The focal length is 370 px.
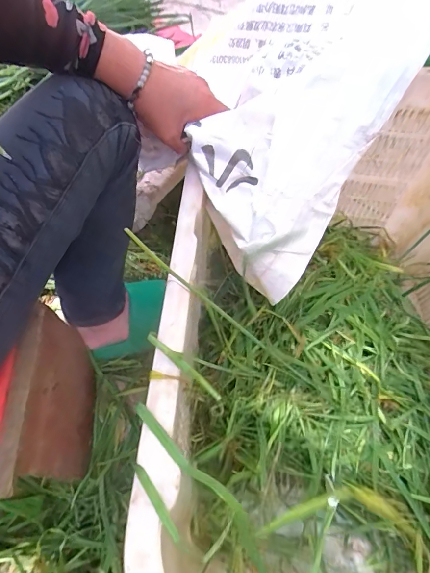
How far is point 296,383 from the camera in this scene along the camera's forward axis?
54.3cm

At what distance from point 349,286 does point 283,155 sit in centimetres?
28.1

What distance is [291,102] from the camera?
1.221 ft

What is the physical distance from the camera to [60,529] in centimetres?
50.5

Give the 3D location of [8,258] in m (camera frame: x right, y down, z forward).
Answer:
(-0.179, -0.025, 0.300)

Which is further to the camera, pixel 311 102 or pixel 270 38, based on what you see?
pixel 270 38

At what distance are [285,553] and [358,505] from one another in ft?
0.406

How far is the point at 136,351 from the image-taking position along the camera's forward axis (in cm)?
64.3

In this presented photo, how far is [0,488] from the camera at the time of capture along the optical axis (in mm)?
360

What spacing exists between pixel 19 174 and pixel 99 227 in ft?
0.490

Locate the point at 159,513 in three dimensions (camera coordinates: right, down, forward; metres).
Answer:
(-0.039, 0.150, 0.249)

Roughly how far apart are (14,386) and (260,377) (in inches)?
12.14

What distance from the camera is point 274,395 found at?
0.526 meters

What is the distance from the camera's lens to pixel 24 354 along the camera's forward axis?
0.420 meters

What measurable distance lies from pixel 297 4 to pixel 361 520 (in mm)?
682

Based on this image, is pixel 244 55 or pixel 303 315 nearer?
pixel 244 55

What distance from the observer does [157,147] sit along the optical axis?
468mm

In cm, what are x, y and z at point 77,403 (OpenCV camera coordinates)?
(-20.9, 17.3, 54.4)

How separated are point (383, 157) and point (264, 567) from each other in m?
0.672

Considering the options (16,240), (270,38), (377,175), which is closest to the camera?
(16,240)

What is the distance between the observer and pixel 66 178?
0.317 m

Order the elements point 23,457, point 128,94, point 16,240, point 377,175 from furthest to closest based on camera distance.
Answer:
point 377,175, point 23,457, point 128,94, point 16,240

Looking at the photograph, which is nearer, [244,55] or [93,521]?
[244,55]
